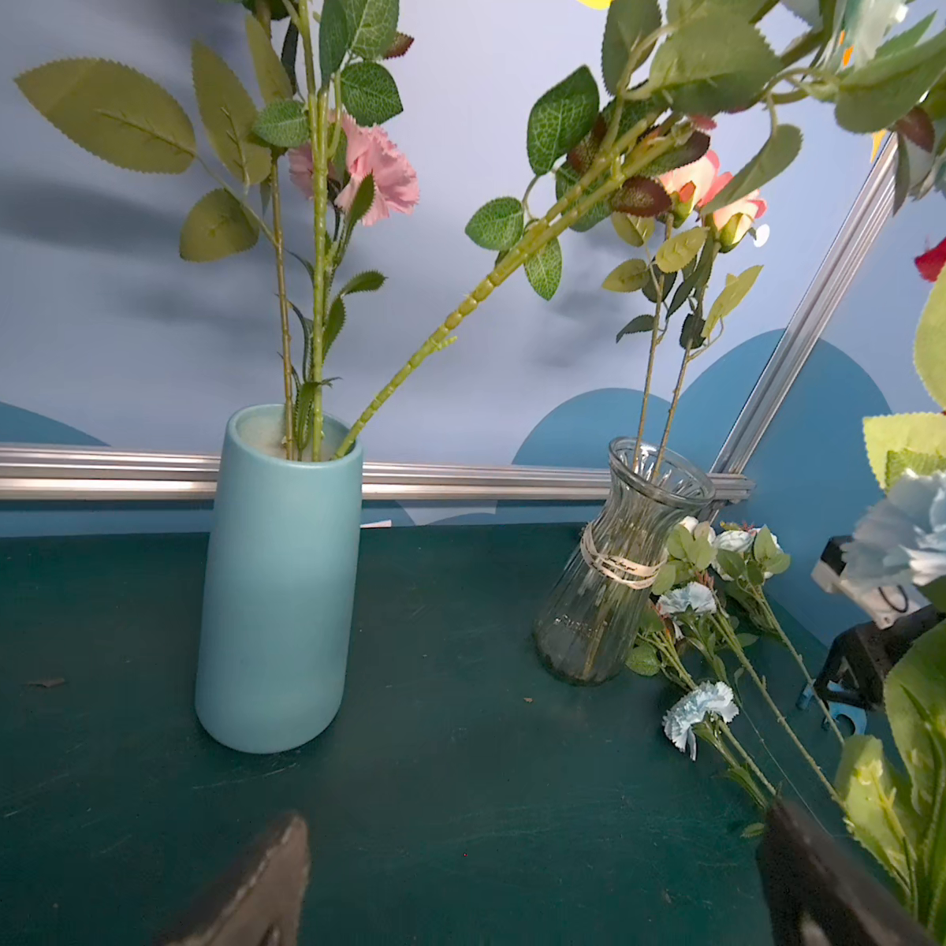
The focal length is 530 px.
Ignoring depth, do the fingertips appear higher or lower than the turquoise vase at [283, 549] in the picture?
The fingertips are lower in the picture.
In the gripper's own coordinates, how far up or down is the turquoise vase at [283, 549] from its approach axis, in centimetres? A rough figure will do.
Move the gripper 6 centimetres down.
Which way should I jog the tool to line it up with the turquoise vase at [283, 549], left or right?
My answer: left.
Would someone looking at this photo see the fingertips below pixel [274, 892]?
No.
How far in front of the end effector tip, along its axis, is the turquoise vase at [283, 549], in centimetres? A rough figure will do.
Approx. 18 centimetres.
